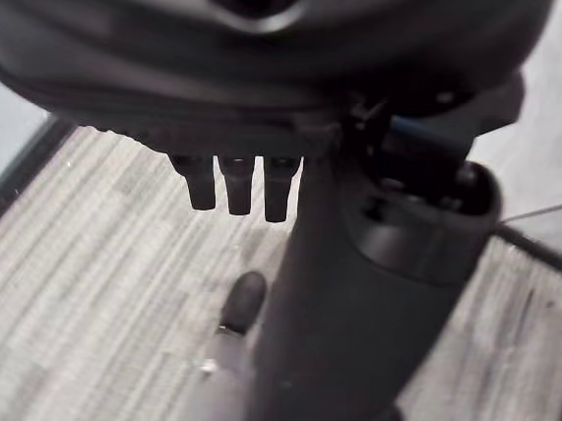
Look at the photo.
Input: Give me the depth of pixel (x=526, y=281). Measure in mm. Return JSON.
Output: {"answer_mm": 711}
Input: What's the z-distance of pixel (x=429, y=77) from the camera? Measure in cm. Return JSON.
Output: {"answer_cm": 5.2}
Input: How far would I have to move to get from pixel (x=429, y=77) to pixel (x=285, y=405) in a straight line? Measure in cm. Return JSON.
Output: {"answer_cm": 12.4}
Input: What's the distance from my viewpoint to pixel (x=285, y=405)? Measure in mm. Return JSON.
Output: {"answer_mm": 118}
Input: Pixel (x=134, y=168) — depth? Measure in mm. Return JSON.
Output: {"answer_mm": 669}
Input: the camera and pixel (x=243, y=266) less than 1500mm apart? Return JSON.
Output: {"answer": true}
